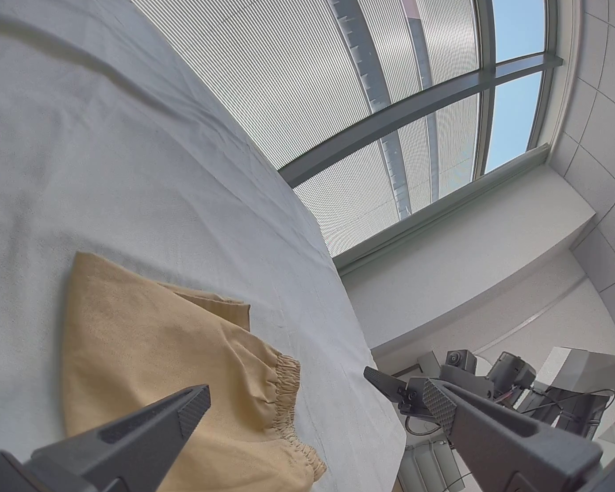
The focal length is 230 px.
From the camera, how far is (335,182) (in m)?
1.549

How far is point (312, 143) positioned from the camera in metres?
1.366

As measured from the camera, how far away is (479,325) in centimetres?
197.5

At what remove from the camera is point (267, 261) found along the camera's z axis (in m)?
0.495

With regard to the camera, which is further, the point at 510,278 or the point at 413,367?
the point at 413,367

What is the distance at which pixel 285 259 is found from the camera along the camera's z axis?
24.03 inches

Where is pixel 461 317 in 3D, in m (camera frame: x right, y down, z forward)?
(1.594, 0.701, 2.010)

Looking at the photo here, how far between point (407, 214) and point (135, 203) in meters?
2.142

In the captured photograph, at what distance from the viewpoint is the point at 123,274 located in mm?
146

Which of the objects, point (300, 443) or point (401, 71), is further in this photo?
point (401, 71)

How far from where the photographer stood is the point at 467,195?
5.921 feet

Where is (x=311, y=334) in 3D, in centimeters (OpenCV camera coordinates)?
(0.9, 19.9, 49.3)

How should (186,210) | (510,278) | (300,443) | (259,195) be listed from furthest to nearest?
(510,278)
(259,195)
(186,210)
(300,443)

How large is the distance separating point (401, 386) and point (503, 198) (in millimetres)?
2432

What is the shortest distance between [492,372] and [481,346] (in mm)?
2465

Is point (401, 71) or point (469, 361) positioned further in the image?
point (401, 71)

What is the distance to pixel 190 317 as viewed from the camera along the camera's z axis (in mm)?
179

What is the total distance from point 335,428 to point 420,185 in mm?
1938

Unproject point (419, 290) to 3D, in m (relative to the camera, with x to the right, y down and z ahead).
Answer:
(0.973, 0.367, 1.834)

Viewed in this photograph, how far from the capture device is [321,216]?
1746mm

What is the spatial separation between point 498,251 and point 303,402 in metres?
2.153

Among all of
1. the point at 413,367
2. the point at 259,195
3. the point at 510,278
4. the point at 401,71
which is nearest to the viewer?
the point at 259,195

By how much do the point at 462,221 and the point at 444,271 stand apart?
0.518 meters
